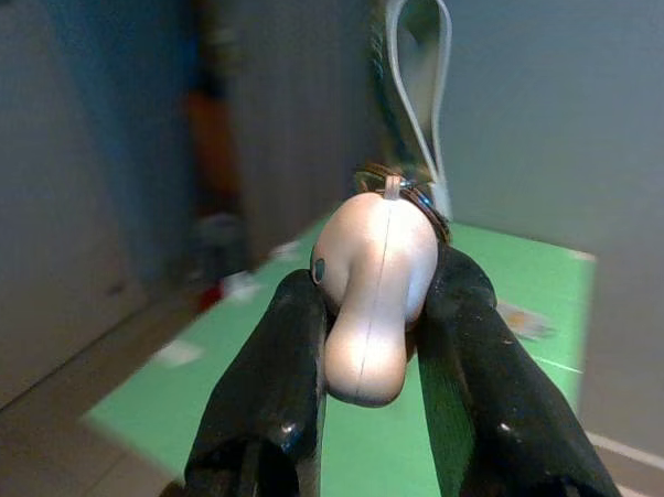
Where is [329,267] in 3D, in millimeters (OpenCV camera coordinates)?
(-1, 3, 81)

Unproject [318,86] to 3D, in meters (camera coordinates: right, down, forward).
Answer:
(-0.027, -0.317, 0.873)

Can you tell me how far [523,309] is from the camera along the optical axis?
59.9 centimetres

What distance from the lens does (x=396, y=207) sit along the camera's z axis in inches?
3.26

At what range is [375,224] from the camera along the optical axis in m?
0.08

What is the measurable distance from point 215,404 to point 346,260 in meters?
0.03

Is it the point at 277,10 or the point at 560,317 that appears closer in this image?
the point at 560,317

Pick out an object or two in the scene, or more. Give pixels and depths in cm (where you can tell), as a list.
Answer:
- metal ring [407, 190]
- pale rounded fob [372, 290]: 7.5 cm

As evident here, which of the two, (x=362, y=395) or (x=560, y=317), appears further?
(x=560, y=317)

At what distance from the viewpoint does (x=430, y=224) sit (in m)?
0.09

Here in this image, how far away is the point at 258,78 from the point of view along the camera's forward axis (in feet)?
3.02

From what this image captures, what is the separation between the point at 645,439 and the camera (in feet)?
2.73

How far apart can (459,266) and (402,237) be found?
1.3 cm

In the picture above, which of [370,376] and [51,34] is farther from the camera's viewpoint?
[51,34]

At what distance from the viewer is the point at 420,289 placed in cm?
7.8

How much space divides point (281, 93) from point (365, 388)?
91.4 centimetres

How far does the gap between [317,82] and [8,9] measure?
0.58m

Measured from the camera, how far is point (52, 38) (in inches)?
34.80
